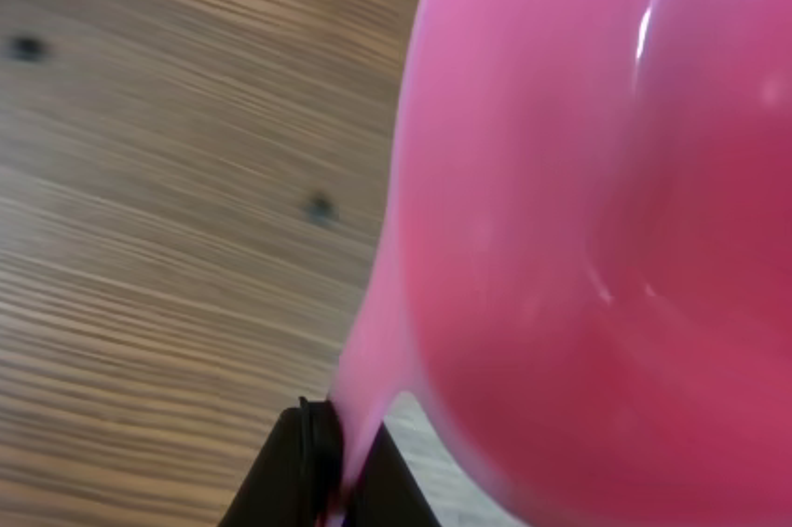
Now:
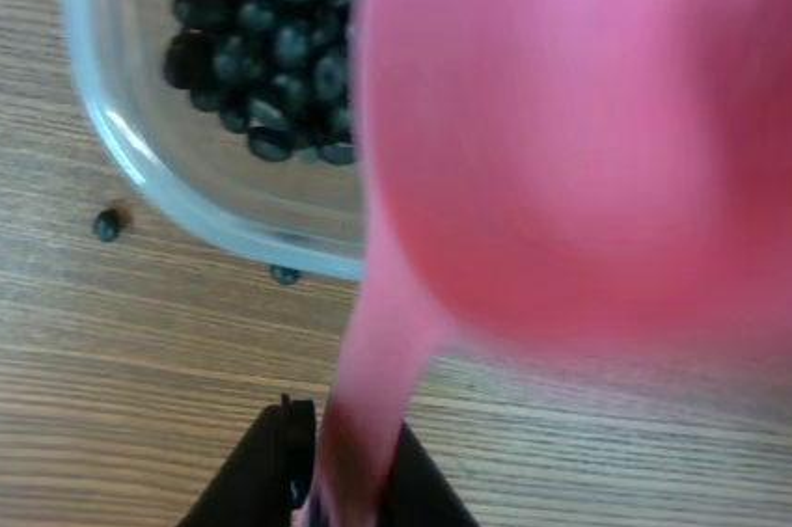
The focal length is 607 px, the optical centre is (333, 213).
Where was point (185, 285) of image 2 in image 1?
[354, 268]
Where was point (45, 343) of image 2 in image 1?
[220, 302]
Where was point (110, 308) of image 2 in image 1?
[287, 279]
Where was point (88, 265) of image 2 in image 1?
[283, 240]
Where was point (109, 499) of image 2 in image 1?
[215, 457]
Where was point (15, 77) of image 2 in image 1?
[287, 84]
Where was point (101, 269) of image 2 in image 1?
[293, 244]
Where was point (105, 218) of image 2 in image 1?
[316, 203]
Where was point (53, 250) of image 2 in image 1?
[260, 223]
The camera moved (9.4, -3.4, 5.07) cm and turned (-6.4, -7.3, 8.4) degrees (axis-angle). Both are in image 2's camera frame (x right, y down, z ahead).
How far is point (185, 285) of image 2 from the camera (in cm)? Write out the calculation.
In image 1: (354, 268)
Lens distortion: small
Without the rotation = (354, 268) rotated by (6.4, 7.3, -8.4) degrees = (435, 191)
Disparity in x = 435 − 185 = 250 px
Pixels from centre = 435 − 333 = 102 px
Depth = (focal length × move right − pixels from centre × move ahead) / disparity = (607 × 9.4 − 102 × 5.07) / 250 = (5705.8 − 517.14) / 250 = 5188.66 / 250 = 20.8 cm
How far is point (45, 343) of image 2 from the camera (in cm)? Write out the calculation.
In image 1: (220, 302)
Lens distortion: small
Without the rotation = (220, 302) rotated by (6.4, 7.3, -8.4) degrees = (308, 242)
Disparity in x = 308 − 45 = 263 px
Pixels from centre = 308 − 333 = -25 px
Depth = (focal length × move right − pixels from centre × move ahead) / disparity = (607 × 9.4 − (-25) × 5.07) / 263 = (5705.8 − (-126.75)) / 263 = 5832.55 / 263 = 22.2 cm
